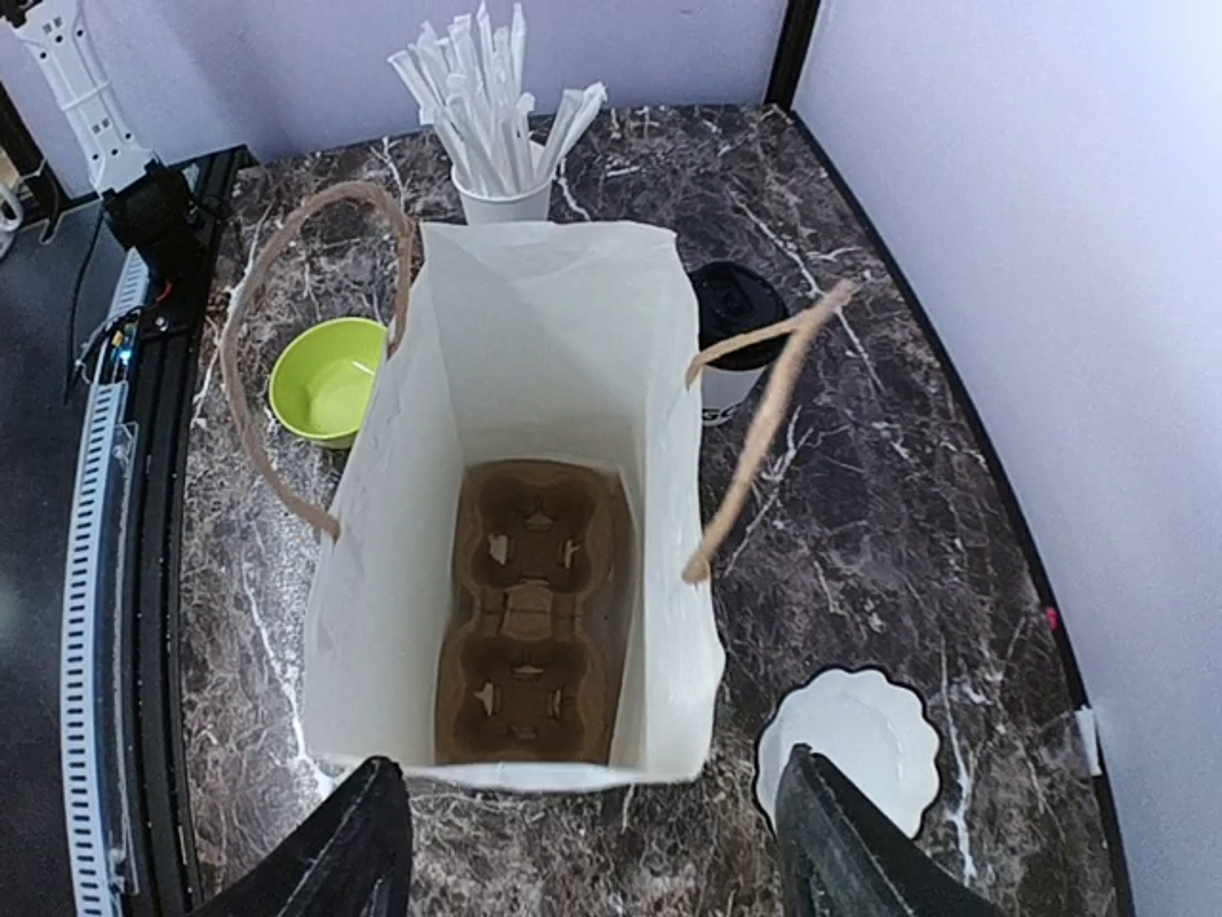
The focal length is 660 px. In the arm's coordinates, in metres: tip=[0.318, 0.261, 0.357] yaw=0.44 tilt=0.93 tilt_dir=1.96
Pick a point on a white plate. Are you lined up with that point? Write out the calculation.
White plate: at (854, 717)
Spot straight below the gripper: (563, 779)
Error right in the picture ≈ 0.205 m
Error up in the picture ≈ 0.033 m
Picture right, in the arm's axes = (cos(yaw), sin(yaw)) = (cos(0.44), sin(0.44)) = (0.905, 0.426)
Picture up, in the arm's axes = (-sin(yaw), cos(yaw)) = (-0.426, 0.905)
Move = error right × picture right + error up × picture up = 0.205 × (0.905, 0.426) + 0.033 × (-0.426, 0.905) = (0.171, 0.117) m
Goal = tip + move = (0.318, 0.261) + (0.171, 0.117) = (0.489, 0.378) m
Distance to move = √(0.171² + 0.117²) = 0.207 m
Lined up (within 0.02 m)? 0.207 ≥ 0.02, so no
